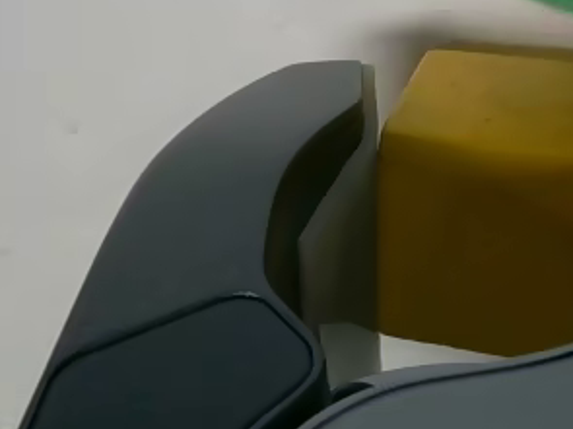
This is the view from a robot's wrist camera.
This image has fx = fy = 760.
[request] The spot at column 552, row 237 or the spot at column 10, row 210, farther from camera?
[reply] spot at column 10, row 210
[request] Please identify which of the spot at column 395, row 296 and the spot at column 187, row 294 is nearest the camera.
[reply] spot at column 187, row 294
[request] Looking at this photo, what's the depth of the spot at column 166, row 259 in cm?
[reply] 8.4
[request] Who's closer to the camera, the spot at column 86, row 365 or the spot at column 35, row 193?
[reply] spot at column 86, row 365
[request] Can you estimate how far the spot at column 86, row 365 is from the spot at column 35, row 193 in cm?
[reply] 14.7
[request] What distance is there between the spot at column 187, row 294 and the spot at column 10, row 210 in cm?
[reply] 15.5
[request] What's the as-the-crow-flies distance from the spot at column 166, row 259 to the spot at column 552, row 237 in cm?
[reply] 5.5
